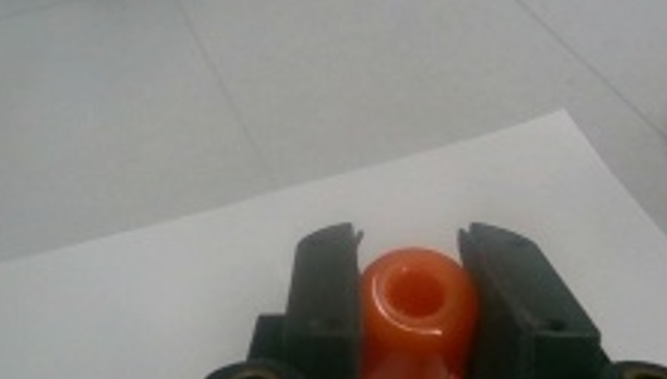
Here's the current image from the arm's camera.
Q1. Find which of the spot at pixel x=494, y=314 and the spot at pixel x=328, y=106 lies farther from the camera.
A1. spot at pixel x=328, y=106

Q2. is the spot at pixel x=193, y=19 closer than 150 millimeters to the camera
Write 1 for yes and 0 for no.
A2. 0

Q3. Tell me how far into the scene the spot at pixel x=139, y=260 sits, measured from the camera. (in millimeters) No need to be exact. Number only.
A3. 138

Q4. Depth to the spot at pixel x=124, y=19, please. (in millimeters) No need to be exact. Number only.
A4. 196

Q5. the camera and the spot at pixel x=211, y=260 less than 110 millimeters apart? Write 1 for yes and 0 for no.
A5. 0

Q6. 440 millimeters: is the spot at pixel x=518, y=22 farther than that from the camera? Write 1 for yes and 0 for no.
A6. 0

